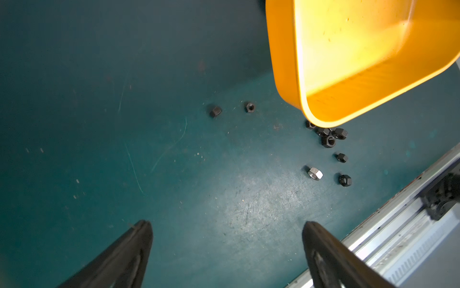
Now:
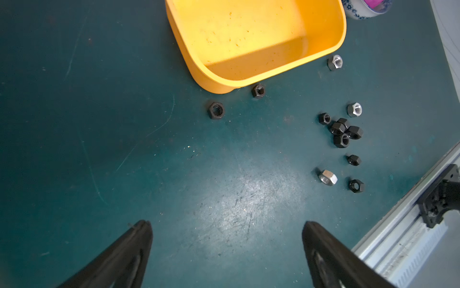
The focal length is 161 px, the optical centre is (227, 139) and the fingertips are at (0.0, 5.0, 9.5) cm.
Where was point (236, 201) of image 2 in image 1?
[236, 193]
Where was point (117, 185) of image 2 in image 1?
[151, 183]
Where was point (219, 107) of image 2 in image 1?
[219, 122]
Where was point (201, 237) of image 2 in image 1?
[210, 220]
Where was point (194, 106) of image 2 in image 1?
[200, 124]
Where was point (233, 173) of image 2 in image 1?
[233, 172]
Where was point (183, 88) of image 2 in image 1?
[193, 112]
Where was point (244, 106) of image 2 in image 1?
[239, 120]
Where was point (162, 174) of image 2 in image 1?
[180, 174]
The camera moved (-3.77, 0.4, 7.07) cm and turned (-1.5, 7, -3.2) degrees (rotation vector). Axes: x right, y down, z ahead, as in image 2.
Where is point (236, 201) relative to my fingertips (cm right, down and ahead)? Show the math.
Match in image 1: (236, 193)
Lens distortion: small
Without the rotation = (236, 193) rotated by (1.5, -7, 3.2) degrees = (213, 188)
Shift in x = 213 − 236 = -23 px
Pixels from centre = 213 − 227 = -14 px
Depth = (focal length × move right − pixels from centre × move ahead) ÷ shift = (161 × (-3.77) − (-14) × 7.07) ÷ (-23) = (-606.97 − (-98.98)) ÷ (-23) = -507.99 ÷ (-23) = 22.1 cm
Right of the camera ≈ 1.2 cm
Down from the camera ≈ 7.9 cm
From the fingertips = (right, down, depth) − fingertips = (1.2, 7.9, 22.1) − (0.0, 5.0, 9.5) = (1.2, 2.9, 12.6) cm
Would the fingertips close on that exact spot? no
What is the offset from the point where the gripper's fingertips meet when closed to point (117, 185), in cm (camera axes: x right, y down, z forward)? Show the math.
Match in image 1: (151, 183)
Lens distortion: small
Without the rotation = (151, 183) rotated by (1.5, -7, 3.2) degrees = (124, 176)
Shift in y = 176 − 185 = -9 px, too small to triangulate
Depth by eye ≈ 18.0 cm
Right of the camera ≈ -12.3 cm
Down from the camera ≈ 4.8 cm
From the fingertips = (right, down, depth) − fingertips = (-12.3, 4.8, 18.0) − (0.0, 5.0, 9.5) = (-12.3, -0.2, 8.5) cm
Would the fingertips close on that exact spot? no
